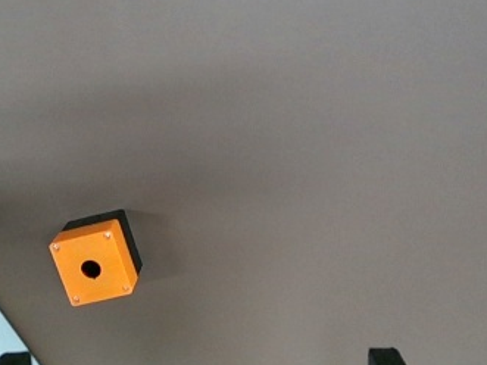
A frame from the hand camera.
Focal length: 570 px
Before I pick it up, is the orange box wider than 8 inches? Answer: no
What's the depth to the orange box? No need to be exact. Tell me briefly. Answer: Looks like 24 inches.
